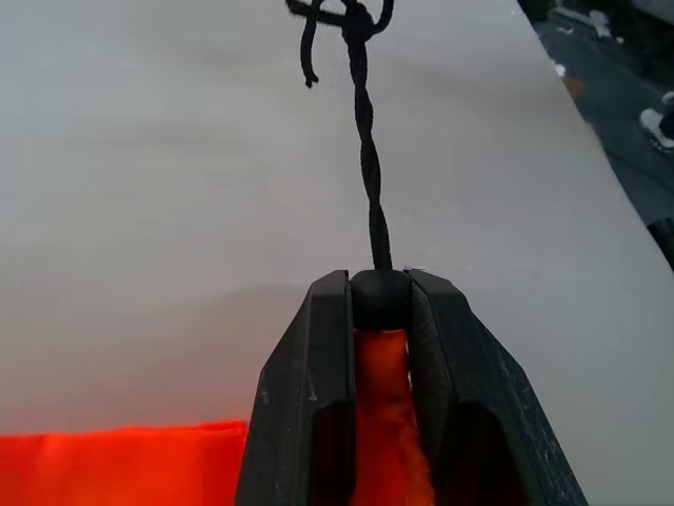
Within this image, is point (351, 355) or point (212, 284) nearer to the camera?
point (351, 355)

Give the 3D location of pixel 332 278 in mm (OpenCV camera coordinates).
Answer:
(-1, 6, 94)

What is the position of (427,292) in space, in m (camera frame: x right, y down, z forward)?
(0.018, 0.008, 0.084)

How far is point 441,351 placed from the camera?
69 millimetres

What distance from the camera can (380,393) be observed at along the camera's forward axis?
81 mm

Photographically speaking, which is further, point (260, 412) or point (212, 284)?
point (212, 284)

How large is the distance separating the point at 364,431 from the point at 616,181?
0.679 ft

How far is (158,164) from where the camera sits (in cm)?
13.1

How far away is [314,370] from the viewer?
6.5cm

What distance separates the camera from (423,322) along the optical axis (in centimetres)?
8.1

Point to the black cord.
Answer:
(369, 179)

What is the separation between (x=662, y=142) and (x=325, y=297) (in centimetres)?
141.1

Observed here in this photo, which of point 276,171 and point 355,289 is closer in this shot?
point 355,289

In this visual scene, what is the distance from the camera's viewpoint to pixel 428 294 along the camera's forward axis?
8.3 centimetres

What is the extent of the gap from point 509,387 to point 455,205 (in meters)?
0.107

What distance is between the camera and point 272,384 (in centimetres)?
6.6

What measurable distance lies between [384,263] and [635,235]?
153 millimetres

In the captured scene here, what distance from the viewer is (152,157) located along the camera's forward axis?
0.132 metres
